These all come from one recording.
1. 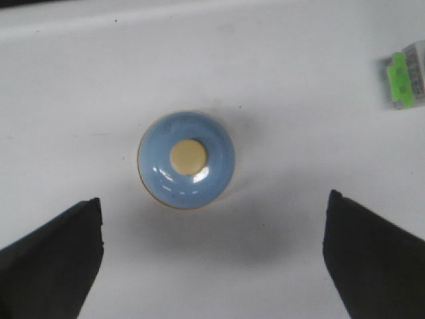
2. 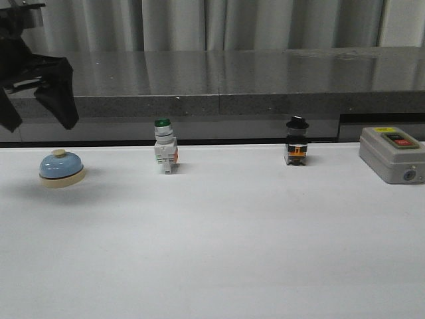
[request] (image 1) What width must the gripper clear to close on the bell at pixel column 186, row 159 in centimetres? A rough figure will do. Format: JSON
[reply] {"answer_cm": 6}
